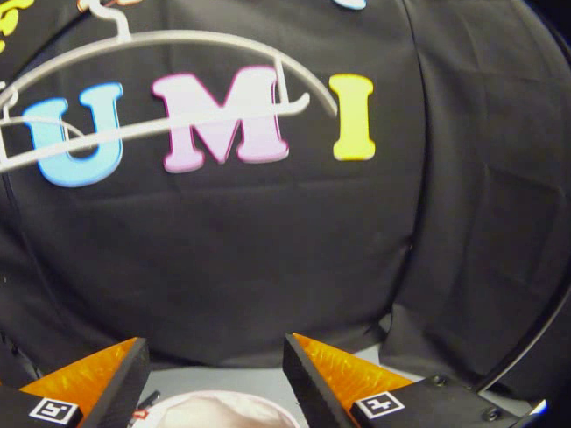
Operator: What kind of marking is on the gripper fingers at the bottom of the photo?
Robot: Each finger has a square black-and-white marker, like a small printed tag.
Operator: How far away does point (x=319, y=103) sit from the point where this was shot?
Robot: roughly 72.3 centimetres
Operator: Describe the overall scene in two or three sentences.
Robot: A white clothes hanger hangs in front of a black cloth backdrop decorated with large colourful letters. Two gripper fingers with orange inner parts reach in from the bottom edge. Between them is a round, whitish, open-looking object resting on a pale surface.
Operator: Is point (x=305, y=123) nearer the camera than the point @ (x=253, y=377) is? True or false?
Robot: true
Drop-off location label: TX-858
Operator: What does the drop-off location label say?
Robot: The drop-off location label says TX-858.
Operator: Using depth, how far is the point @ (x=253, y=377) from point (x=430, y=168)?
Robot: roughly 114.8 centimetres
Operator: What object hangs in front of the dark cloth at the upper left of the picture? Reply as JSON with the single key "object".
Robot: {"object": "clothes hanger"}
